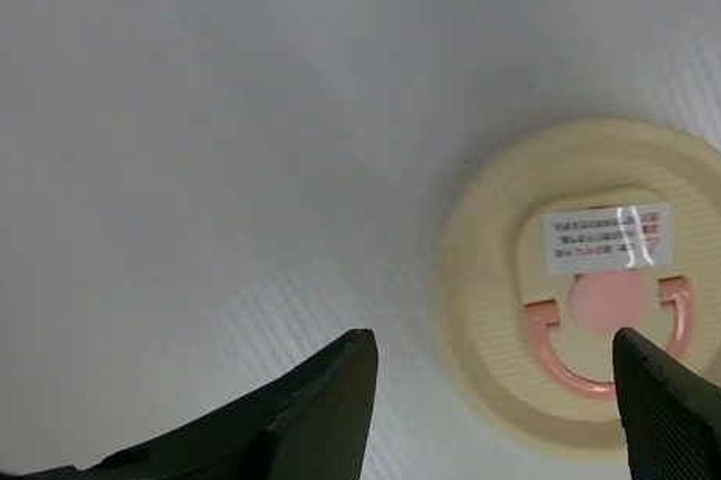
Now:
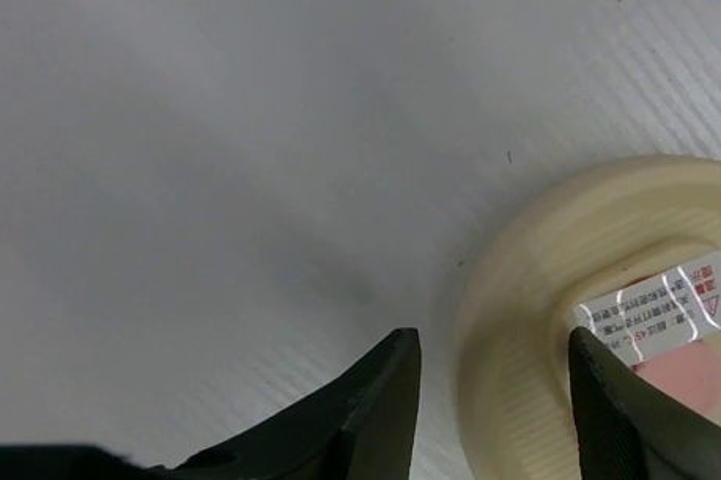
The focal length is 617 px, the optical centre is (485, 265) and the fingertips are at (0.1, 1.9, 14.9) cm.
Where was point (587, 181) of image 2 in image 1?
[581, 124]
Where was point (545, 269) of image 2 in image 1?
[528, 183]
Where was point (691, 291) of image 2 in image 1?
[638, 229]
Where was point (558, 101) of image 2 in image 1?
[576, 56]
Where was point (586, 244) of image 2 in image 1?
[565, 170]
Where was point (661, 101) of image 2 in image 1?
[659, 78]
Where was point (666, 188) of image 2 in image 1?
[639, 142]
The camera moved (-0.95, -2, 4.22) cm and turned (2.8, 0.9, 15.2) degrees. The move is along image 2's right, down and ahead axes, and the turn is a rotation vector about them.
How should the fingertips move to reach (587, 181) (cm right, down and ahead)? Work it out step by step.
Same point in image 1: (581, 124)
Lens distortion: small
Corrected for the turn = (581, 124) rotated by (-2.8, -0.9, -15.2) degrees = (534, 137)
Parallax in x = 534 - 587 = -53 px
Pixels from centre = 534 - 485 = 49 px
Depth = (focal length * move right - pixels from centre * move ahead) / parallax = (617 * (-0.95) - 49 * 4.22) / (-53) = (-586.15 - 206.78) / (-53) = -792.93 / (-53) = 15.0 cm
Right of the camera = (x - centre x) * depth / focal length = (587 - 485) * 15.0 / 617 = 2.5 cm
Down from the camera = (y - centre y) * depth / focal length = (181 - 265) * 15.0 / 617 = -2.0 cm
From the fingertips = (right, down, depth) - fingertips = (2.5, -2.0, 15.0) - (0.1, 1.9, 14.9) = (2.4, -3.9, 0.1) cm
Between the fingers? no
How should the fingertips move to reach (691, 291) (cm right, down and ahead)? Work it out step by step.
Same point in image 1: (638, 229)
Lens distortion: small
Corrected for the turn = (638, 229) rotated by (-2.8, -0.9, -15.2) degrees = (617, 222)
Parallax in x = 617 - 691 = -74 px
Pixels from centre = 617 - 485 = 132 px
Depth = (focal length * move right - pixels from centre * move ahead) / parallax = (617 * (-0.95) - 132 * 4.22) / (-74) = (-586.15 - 557.04) / (-74) = -1143.19 / (-74) = 15.4 cm
Right of the camera = (x - centre x) * depth / focal length = (691 - 485) * 15.4 / 617 = 5.1 cm
Down from the camera = (y - centre y) * depth / focal length = (291 - 265) * 15.4 / 617 = 0.6 cm
From the fingertips = (right, down, depth) - fingertips = (5.1, 0.6, 15.4) - (0.1, 1.9, 14.9) = (5.0, -1.3, 0.5) cm
Between the fingers? no
